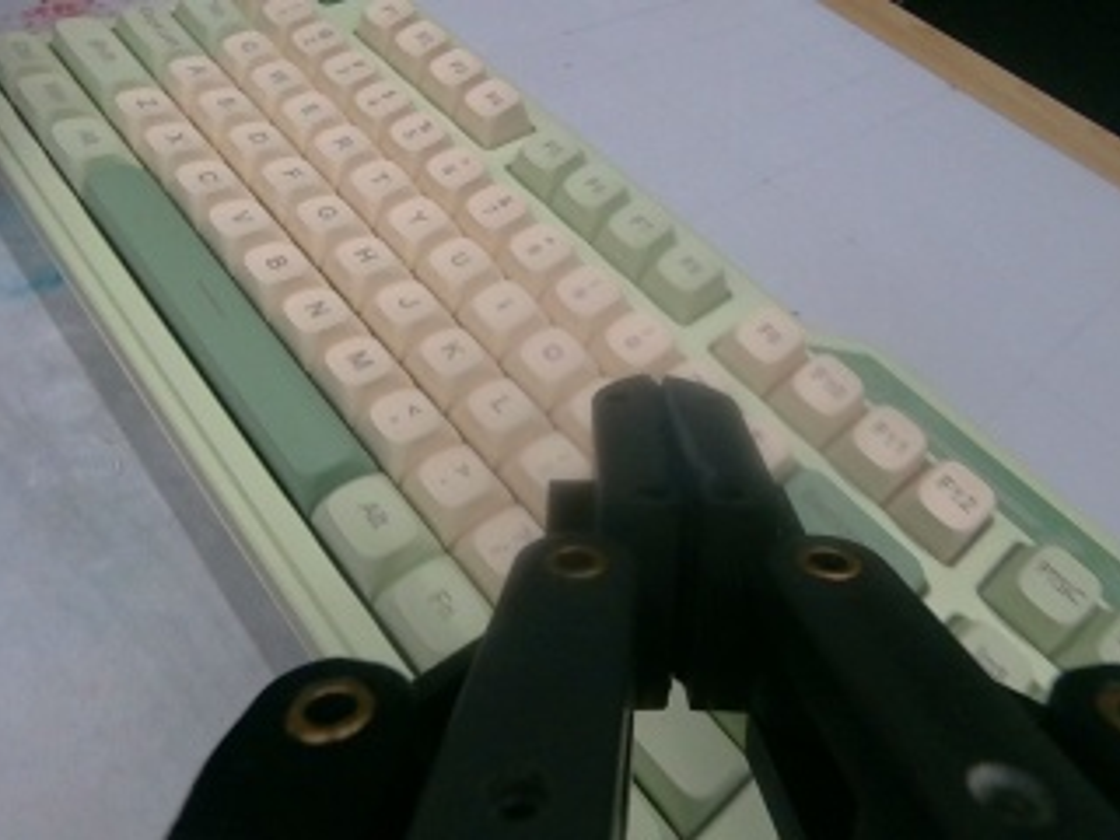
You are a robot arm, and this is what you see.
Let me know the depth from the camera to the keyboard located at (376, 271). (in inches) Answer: Around 7 in.
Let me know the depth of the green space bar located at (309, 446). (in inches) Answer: Around 6 in.
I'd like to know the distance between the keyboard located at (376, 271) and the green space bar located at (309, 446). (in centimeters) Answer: roughly 5 cm
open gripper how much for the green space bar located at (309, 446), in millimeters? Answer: Roughly 17 mm.
